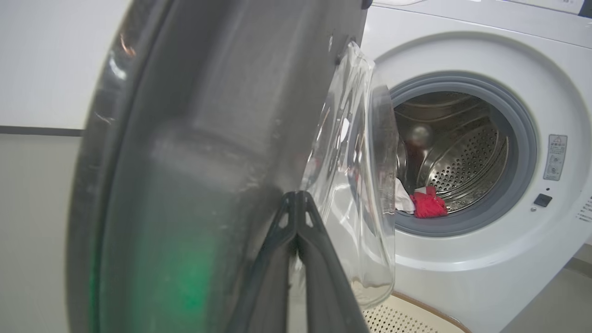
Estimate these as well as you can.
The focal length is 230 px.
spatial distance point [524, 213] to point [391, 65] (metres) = 0.39
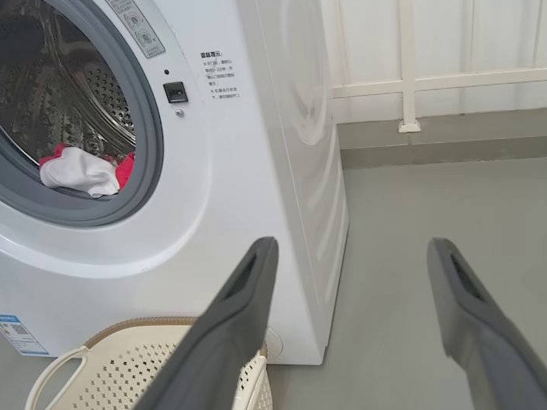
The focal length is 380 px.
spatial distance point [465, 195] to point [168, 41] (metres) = 0.88
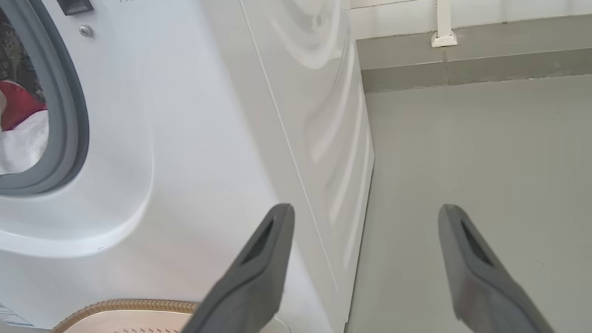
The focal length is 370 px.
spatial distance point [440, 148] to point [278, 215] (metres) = 0.77
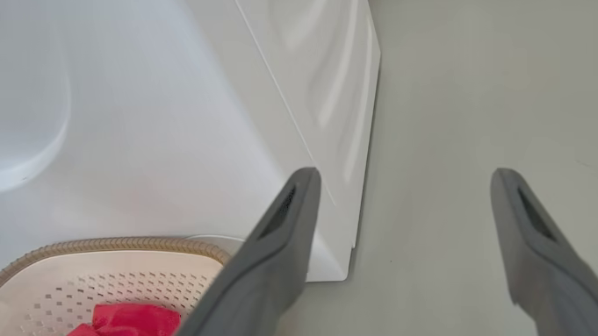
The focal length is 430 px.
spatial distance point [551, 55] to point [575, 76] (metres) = 0.07
